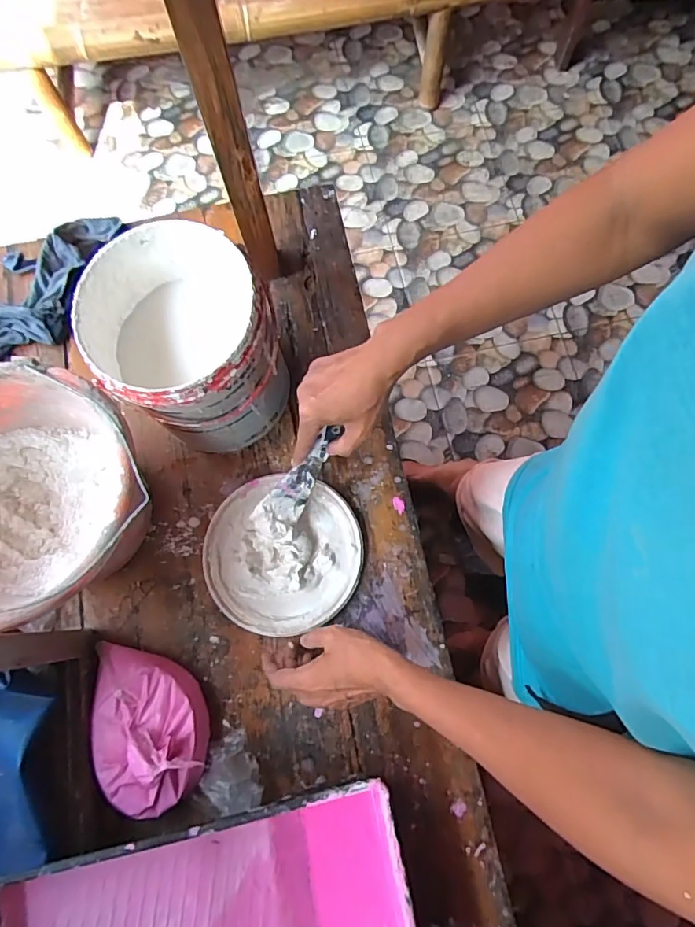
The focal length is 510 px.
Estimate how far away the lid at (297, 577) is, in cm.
57.2
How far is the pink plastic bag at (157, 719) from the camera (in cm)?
51.4
